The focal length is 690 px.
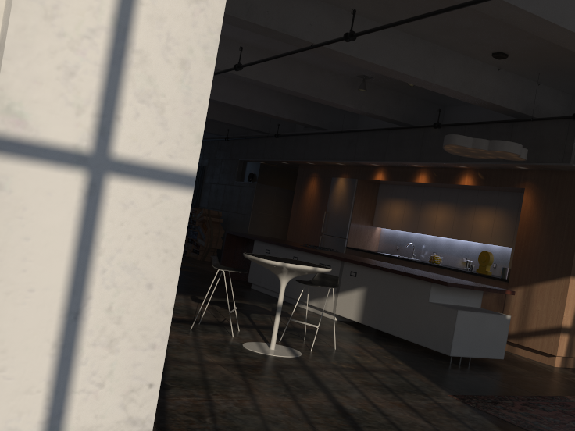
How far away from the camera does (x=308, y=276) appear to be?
11.1 m

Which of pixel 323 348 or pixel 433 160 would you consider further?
pixel 433 160

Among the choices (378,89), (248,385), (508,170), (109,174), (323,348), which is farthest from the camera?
(378,89)

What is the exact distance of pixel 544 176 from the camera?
9861mm

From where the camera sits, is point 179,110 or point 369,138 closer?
point 179,110

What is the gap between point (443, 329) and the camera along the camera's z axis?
26.9 ft

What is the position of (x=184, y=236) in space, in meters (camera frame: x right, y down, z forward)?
(-0.22, 0.04, 1.49)

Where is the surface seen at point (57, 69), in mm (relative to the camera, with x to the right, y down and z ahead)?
(-436, -276, 1347)

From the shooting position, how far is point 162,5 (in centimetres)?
143

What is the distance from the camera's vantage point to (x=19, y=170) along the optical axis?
1.33 meters

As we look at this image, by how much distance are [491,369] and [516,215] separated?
353 centimetres

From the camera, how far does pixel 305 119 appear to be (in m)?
14.8

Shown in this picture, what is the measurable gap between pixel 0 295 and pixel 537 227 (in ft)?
31.0

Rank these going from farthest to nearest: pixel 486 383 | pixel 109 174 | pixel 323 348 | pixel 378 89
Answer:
pixel 378 89 > pixel 323 348 > pixel 486 383 > pixel 109 174

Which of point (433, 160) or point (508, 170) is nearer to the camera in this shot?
point (508, 170)

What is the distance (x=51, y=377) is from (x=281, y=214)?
1608 centimetres

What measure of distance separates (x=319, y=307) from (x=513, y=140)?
3.82 m

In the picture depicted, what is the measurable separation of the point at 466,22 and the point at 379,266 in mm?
3332

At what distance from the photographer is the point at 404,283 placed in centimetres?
897

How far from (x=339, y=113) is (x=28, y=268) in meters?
14.1

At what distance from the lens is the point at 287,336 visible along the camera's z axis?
8179mm

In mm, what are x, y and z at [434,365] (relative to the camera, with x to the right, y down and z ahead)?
(1692, 1728, 7830)

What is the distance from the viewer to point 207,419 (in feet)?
14.7
